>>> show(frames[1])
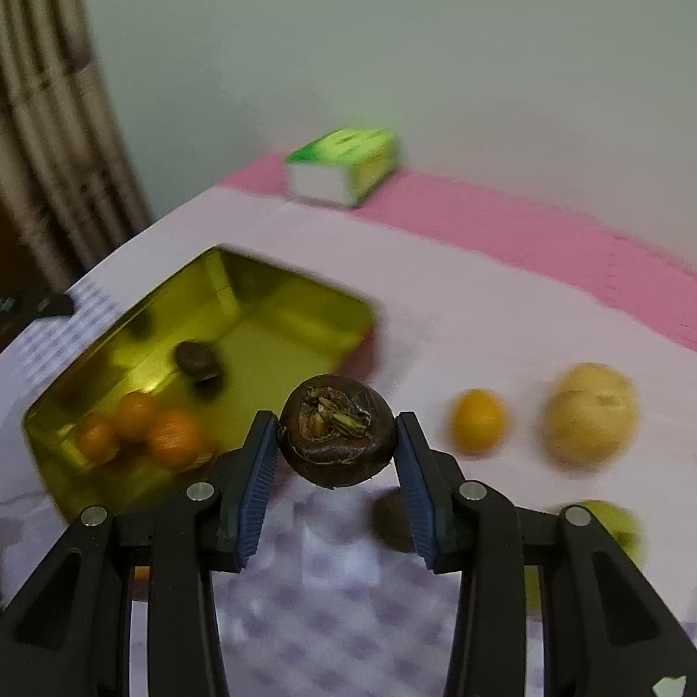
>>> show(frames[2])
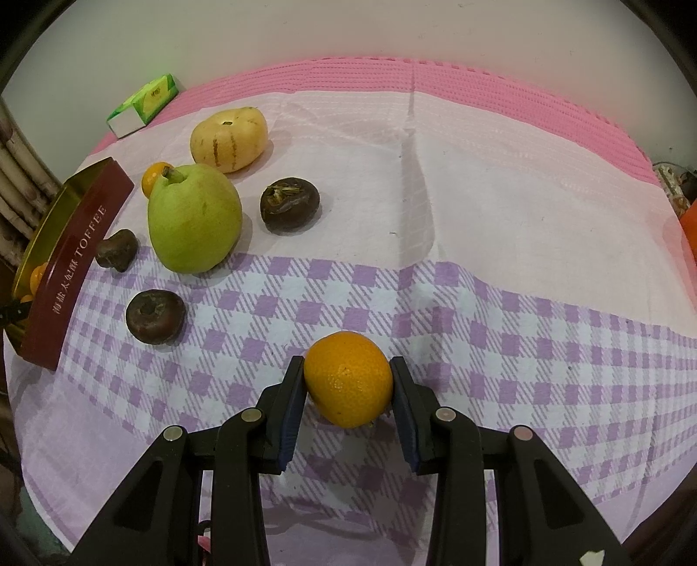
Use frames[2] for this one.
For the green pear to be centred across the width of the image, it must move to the right.
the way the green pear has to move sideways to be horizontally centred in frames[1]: left.
